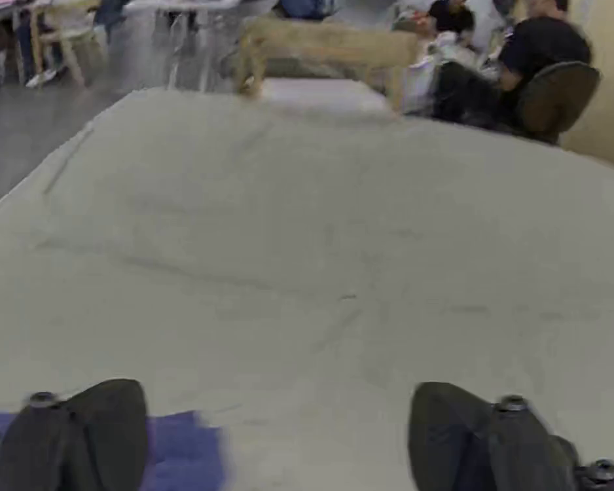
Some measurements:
Prompt: Estimate the distance that separates the surface at <98, 319> and the surface at <351, 419>.
Response: Approx. 292 mm.

Prompt: What is the distance between the camera and the surface at <493, 312>?
Response: Approx. 470 mm.

Prompt: How far apart are the surface at <493, 312> and the surface at <189, 397> in real space, point to point?
Response: Approx. 396 mm.

Prompt: how much farther is the surface at <125, 103> compared to the surface at <100, 255>
Response: Approx. 406 mm.

Prompt: What's the length of the vector from the surface at <125, 103> to the surface at <2, 6>?
Response: Approx. 2712 mm.

